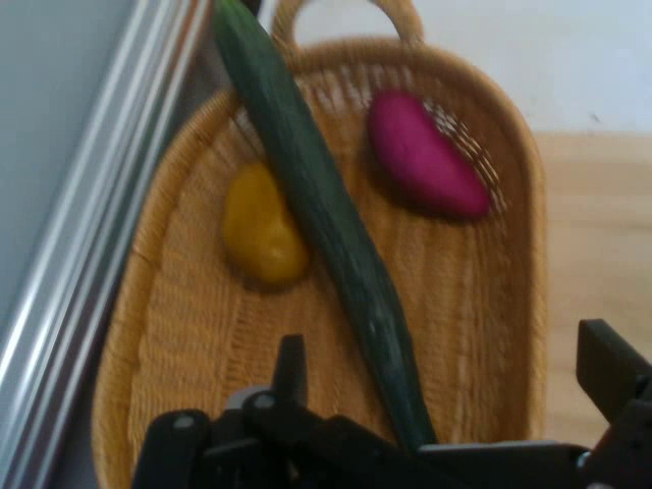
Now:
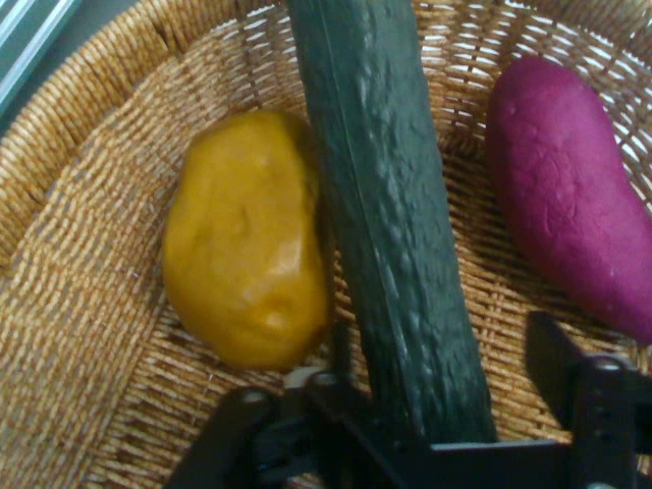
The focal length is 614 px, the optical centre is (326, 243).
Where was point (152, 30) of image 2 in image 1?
[194, 139]
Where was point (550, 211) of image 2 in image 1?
[400, 164]
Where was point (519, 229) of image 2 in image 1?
[395, 178]
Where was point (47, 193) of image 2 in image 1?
[168, 226]
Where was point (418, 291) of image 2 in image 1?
[327, 217]
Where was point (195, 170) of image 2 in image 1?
[228, 197]
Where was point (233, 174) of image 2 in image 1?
[245, 193]
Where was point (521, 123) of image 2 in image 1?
[378, 126]
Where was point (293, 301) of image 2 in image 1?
[283, 241]
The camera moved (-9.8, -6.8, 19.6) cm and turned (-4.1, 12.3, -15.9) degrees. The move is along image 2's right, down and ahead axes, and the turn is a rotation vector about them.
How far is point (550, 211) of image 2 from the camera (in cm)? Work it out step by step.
Match in image 1: (400, 164)
Lens distortion: small
Without the rotation = (400, 164) rotated by (4.1, -12.3, 15.9) degrees = (294, 125)
Shift in x = 294 - 550 = -256 px
Pixels from centre = 294 - 326 = -32 px
Depth = (focal length × move right - pixels from centre × move ahead) / shift = (614 × (-9.8) - (-32) × 19.6) / (-256) = (-6017.2 - (-627.2)) / (-256) = -5390 / (-256) = 21.1 cm
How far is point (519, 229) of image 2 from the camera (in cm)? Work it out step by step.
Match in image 1: (395, 178)
Lens distortion: small
Without the rotation = (395, 178) rotated by (4.1, -12.3, 15.9) degrees = (286, 137)
Shift in x = 286 - 519 = -233 px
Pixels from centre = 286 - 326 = -40 px
Depth = (focal length × move right - pixels from centre × move ahead) / shift = (614 × (-9.8) - (-40) × 19.6) / (-233) = (-6017.2 - (-784)) / (-233) = -5233.2 / (-233) = 22.5 cm
